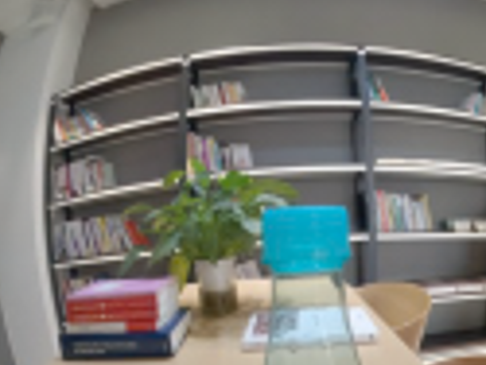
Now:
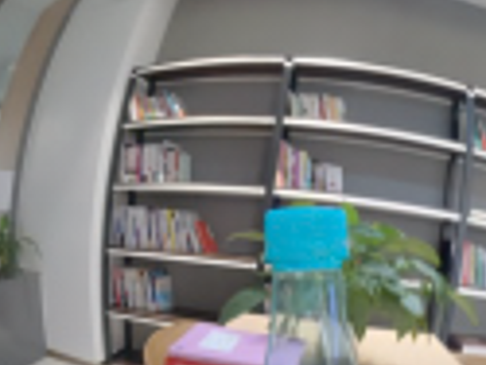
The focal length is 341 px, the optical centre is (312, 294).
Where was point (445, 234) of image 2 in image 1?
[359, 188]
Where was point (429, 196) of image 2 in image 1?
[337, 154]
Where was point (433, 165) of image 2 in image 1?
[337, 125]
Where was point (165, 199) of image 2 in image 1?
[96, 208]
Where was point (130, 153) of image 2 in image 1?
[60, 173]
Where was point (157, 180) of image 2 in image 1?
[86, 192]
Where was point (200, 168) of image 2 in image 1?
[122, 173]
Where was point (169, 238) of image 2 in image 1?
[104, 242]
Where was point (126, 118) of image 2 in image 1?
[52, 142]
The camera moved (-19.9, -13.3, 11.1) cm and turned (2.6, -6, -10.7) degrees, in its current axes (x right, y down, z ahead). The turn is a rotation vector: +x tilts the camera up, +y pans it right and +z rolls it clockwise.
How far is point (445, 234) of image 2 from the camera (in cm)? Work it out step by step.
Same point in image 1: (359, 188)
Lens distortion: too large to triangulate
Depth by eye ≈ 203.6 cm
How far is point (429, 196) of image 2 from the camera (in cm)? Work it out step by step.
Same point in image 1: (337, 154)
Lens distortion: too large to triangulate
Depth by eye ≈ 203.3 cm
